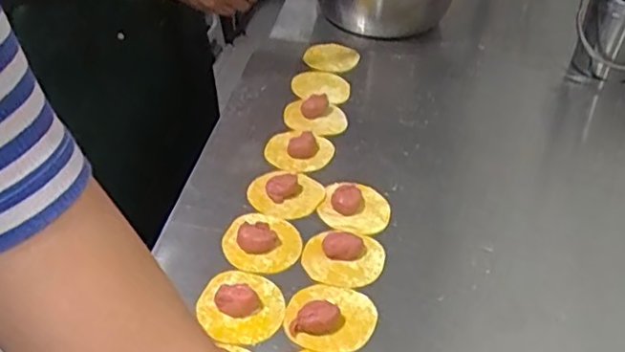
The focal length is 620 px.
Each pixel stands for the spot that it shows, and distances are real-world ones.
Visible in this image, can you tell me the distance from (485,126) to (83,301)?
2.682 ft

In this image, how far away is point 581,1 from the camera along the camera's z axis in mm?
1025

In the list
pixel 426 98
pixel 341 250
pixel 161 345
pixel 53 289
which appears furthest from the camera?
pixel 426 98

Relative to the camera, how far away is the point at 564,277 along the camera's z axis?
661 mm

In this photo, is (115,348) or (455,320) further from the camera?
(455,320)

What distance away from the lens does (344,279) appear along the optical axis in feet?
2.07

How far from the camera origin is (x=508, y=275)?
2.152 feet

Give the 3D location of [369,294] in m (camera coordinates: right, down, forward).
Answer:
(0.057, 0.118, 0.620)

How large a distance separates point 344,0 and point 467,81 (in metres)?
0.26

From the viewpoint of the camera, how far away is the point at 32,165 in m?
0.23

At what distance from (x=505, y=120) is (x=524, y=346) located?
1.427 ft

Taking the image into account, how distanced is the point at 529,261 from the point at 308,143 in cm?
30.2

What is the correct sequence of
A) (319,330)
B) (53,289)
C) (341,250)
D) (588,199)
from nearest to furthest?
1. (53,289)
2. (319,330)
3. (341,250)
4. (588,199)

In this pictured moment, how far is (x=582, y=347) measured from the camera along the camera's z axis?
23.45 inches

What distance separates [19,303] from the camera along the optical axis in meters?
0.23

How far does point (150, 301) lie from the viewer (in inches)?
10.15

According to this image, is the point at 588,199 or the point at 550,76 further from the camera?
the point at 550,76

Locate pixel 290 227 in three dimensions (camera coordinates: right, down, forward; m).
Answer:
(-0.025, 0.056, 0.687)

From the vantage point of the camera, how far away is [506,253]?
68.8 cm

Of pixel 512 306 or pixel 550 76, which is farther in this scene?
pixel 550 76

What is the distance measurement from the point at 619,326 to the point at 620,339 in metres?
0.02

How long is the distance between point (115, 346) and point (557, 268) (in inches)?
21.64

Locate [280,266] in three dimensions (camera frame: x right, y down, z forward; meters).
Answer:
(-0.033, 0.094, 0.648)
